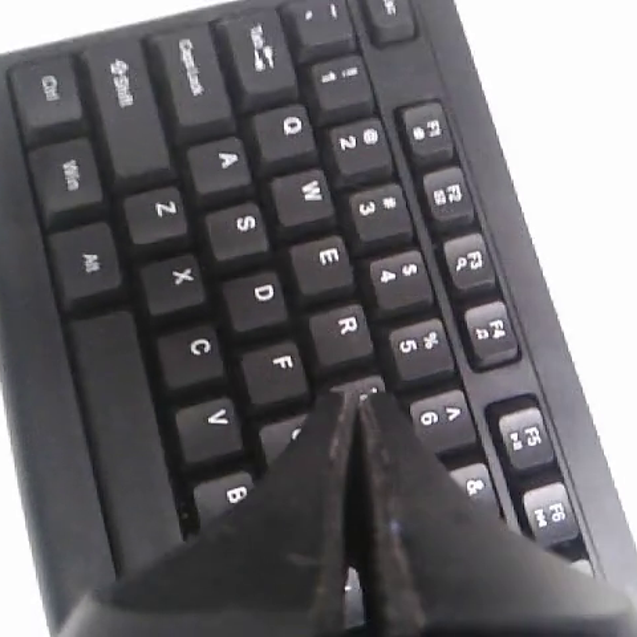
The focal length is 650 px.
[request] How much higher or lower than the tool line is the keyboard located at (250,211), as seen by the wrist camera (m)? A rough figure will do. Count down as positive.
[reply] -0.03
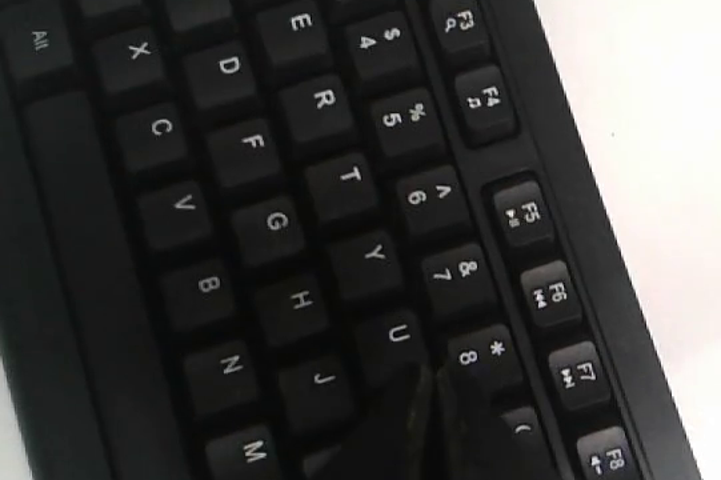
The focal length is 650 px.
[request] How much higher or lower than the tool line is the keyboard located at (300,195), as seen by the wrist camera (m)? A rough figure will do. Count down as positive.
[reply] -0.03
